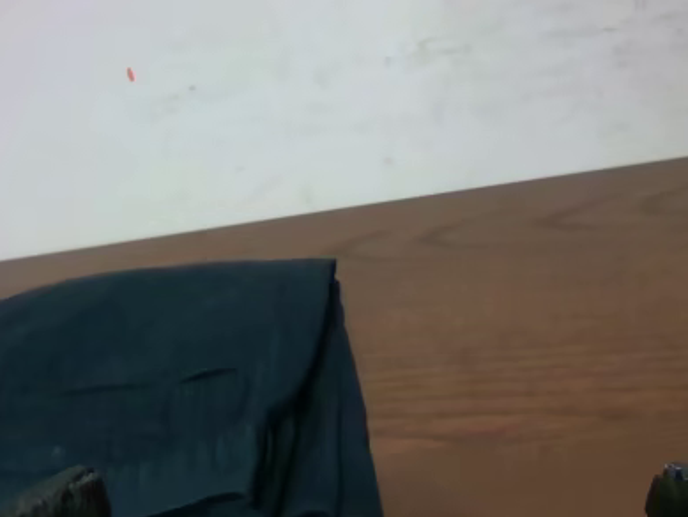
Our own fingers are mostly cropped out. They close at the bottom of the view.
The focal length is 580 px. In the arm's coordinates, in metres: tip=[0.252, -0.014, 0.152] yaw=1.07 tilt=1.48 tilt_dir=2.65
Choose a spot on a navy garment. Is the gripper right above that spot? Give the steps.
Navy garment: at (114, 397)
Spot straight below the gripper: below the picture
Gap right in the picture ≈ -0.158 m
Gap up in the picture ≈ 0.169 m
Picture right, in the arm's axes = (cos(yaw), sin(yaw)) = (cos(1.07), sin(1.07)) = (0.480, 0.877)
Picture up, in the arm's axes = (-sin(yaw), cos(yaw)) = (-0.877, 0.480)
Move = gap right × picture right + gap up × picture up = -0.158 × (0.480, 0.877) + 0.169 × (-0.877, 0.480) = (-0.224, -0.057) m
Target = tip + move = (0.252, -0.014) + (-0.224, -0.057) = (0.028, -0.071) m
Distance to move = √((-0.224)² + (-0.057)²) = 0.231 m
Lined up (within 0.02 m)? 0.231 ≥ 0.02, so no
